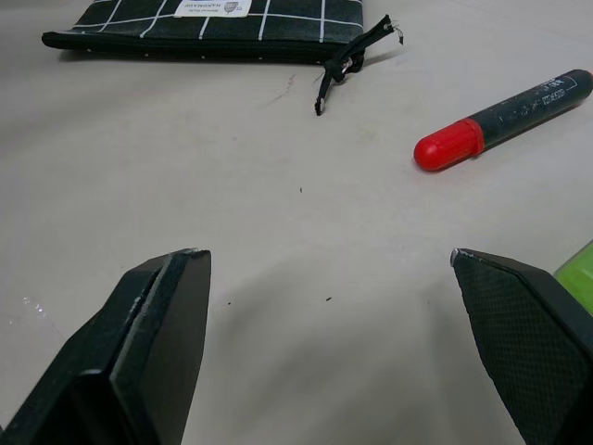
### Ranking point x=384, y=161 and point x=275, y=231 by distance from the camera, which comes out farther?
Point x=384, y=161.

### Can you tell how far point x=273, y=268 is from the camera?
13.8 centimetres.

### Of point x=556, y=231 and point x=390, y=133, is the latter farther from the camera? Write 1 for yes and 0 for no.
1

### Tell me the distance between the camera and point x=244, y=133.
18.7 centimetres.

